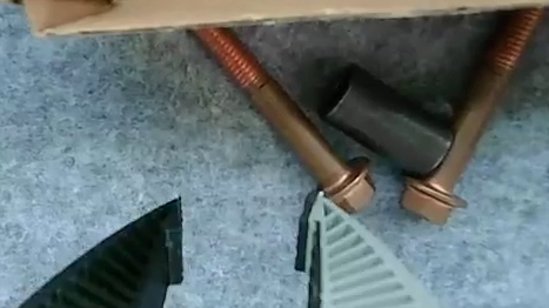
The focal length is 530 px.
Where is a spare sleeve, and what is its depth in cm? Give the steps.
Position in the image: (388, 121)
Opposite edges: (327, 88), (443, 157)
Span in the image = √((443 - 327)² + (157 - 88)²) = 135 px
True span ≈ 3.6 cm
Distance = focal length · true span / span in the image = 530 · 3.6 / 135 = 14.1 cm
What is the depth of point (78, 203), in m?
0.163
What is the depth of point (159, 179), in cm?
16.1
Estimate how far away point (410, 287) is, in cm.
9.6
